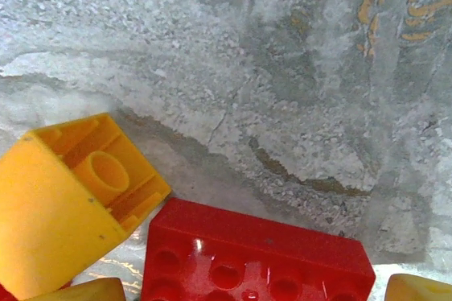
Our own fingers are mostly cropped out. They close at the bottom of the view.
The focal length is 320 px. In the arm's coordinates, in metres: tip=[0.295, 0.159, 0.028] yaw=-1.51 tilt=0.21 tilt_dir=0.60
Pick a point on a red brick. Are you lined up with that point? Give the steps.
Red brick: pixel (256, 278)
Going straight down, the gripper lands at: (256, 291)
Offset right in the image ~ -0.001 m
Offset up in the image ~ 0.007 m
Image right, in the arm's axes = (cos(yaw), sin(yaw)) = (cos(-1.51), sin(-1.51)) = (0.061, -0.998)
Image up, in the arm's axes = (-sin(yaw), cos(yaw)) = (0.998, 0.061)
Move = offset right * image right + offset up * image up = -0.001 * (0.061, -0.998) + 0.007 * (0.998, 0.061) = (0.007, 0.001) m
Goal = tip + move = (0.295, 0.159) + (0.007, 0.001) = (0.302, 0.160) m
Distance to move = sqrt(0.007**2 + 0.001**2) = 0.007 m
Lined up (within 0.02 m)? 0.007 < 0.02, so yes
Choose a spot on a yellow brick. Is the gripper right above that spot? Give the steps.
Yellow brick: pixel (67, 205)
Going straight down, the gripper lands at: (256, 291)
Offset right in the image ~ -0.041 m
Offset up in the image ~ 0.035 m
Image right, in the arm's axes = (cos(yaw), sin(yaw)) = (cos(-1.51), sin(-1.51)) = (0.061, -0.998)
Image up, in the arm's axes = (-sin(yaw), cos(yaw)) = (0.998, 0.061)
Move = offset right * image right + offset up * image up = -0.041 * (0.061, -0.998) + 0.035 * (0.998, 0.061) = (0.032, 0.043) m
Goal = tip + move = (0.295, 0.159) + (0.032, 0.043) = (0.327, 0.202) m
Distance to move = sqrt(0.032**2 + 0.043**2) = 0.054 m
Lined up (within 0.02 m)? 0.054 >= 0.02, so no
